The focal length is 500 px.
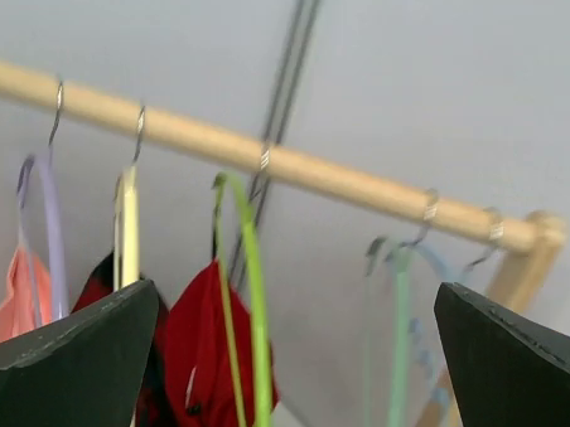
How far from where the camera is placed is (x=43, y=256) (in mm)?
710

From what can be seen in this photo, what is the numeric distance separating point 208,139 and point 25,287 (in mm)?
357

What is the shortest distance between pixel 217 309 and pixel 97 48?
36.6cm

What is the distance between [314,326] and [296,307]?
45 millimetres

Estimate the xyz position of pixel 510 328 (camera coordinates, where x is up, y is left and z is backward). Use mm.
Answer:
(-24, -47, -100)

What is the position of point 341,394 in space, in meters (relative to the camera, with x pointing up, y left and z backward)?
(-0.301, -0.093, -0.804)

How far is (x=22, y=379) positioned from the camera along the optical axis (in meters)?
0.077

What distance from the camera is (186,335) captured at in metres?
0.586

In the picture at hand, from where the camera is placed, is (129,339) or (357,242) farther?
(357,242)

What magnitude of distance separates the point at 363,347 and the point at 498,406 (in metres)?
0.670

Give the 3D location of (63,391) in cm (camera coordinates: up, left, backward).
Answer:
(-3.3, 4.1, -9.0)

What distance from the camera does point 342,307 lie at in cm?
76.5

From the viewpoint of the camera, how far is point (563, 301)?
0.529 metres

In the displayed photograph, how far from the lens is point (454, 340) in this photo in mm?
128

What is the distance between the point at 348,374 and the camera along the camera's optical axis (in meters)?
0.784

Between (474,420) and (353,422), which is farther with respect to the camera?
(353,422)

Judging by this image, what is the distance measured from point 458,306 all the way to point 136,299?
83mm

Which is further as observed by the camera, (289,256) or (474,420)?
(289,256)

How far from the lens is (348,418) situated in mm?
803

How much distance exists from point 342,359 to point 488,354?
712 mm

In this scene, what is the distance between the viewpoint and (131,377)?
12.4 cm
